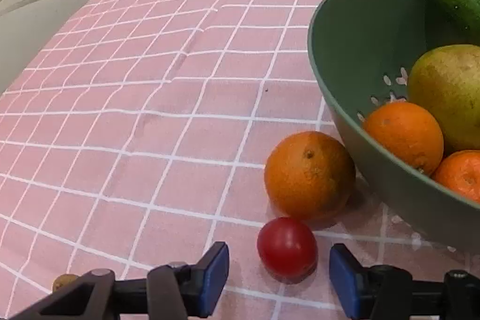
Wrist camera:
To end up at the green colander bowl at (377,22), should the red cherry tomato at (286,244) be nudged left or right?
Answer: right
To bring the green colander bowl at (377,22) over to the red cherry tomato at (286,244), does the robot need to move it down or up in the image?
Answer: down
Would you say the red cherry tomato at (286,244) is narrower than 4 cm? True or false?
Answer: true
